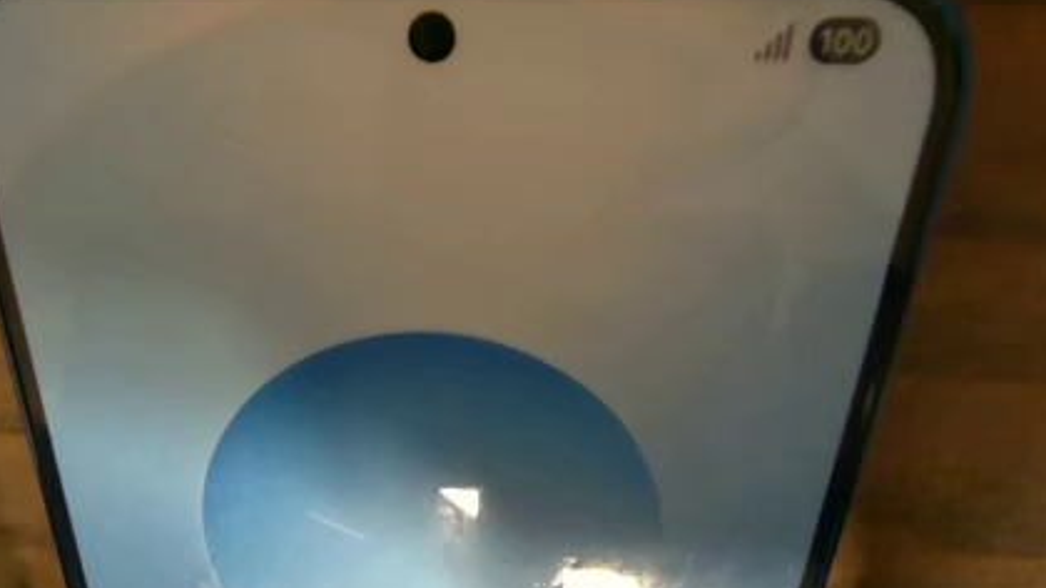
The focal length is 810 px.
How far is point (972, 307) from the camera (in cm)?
7.2
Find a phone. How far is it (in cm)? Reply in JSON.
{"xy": [454, 235], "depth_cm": 7.2}
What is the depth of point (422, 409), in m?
0.079
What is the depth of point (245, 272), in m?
0.074
